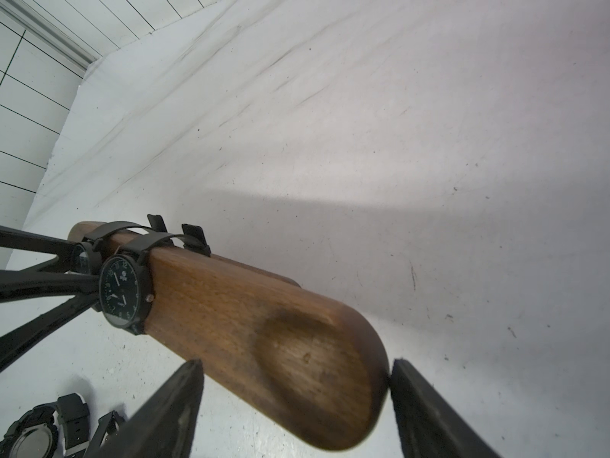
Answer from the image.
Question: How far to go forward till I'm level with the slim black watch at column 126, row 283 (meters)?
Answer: 0.057

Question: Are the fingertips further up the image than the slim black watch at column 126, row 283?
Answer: no

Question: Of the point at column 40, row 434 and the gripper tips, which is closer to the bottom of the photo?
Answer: the point at column 40, row 434

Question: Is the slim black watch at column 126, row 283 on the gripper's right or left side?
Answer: left

